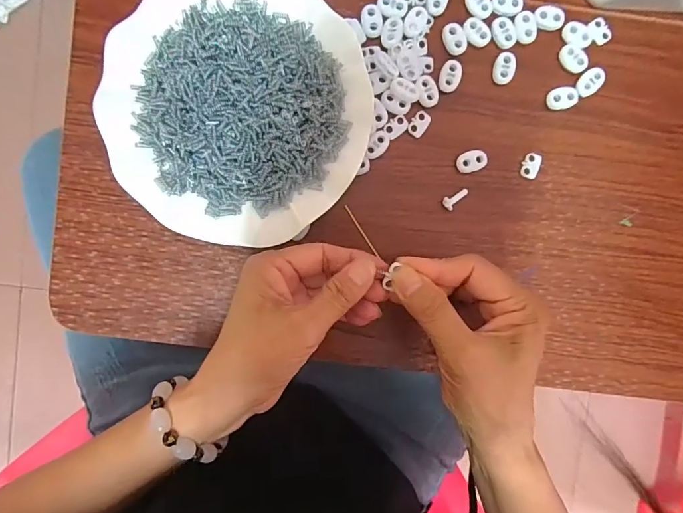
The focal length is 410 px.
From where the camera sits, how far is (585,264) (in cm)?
33.3

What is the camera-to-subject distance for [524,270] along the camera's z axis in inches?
12.89

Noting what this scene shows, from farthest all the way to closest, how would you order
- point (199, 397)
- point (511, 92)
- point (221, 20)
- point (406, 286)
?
point (511, 92) > point (221, 20) > point (406, 286) > point (199, 397)

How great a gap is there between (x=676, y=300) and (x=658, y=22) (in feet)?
0.695

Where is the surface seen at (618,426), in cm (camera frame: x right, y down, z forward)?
(58.9, 36.4, 90.6)

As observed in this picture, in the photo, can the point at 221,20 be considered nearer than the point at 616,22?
Yes

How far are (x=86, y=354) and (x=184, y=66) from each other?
0.311 metres

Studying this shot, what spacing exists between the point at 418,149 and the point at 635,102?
0.169 m

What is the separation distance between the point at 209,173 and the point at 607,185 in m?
0.302

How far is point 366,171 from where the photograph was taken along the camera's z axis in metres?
0.312

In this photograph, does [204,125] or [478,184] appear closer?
[204,125]

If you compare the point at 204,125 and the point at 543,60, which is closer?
the point at 204,125

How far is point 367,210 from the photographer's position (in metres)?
0.317

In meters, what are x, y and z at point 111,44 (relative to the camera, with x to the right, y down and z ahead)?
(-0.158, -0.144, 0.275)

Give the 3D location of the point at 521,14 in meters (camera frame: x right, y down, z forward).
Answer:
(0.131, -0.178, 0.312)

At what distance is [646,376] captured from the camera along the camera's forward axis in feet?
1.106

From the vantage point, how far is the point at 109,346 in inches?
16.29

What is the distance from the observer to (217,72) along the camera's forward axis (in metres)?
0.278

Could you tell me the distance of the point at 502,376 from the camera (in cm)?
22.8

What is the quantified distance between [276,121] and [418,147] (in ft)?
0.355

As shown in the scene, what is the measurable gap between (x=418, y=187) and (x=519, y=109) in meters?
0.097

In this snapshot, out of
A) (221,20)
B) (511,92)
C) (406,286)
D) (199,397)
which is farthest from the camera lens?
(511,92)

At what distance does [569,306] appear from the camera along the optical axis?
1.092ft
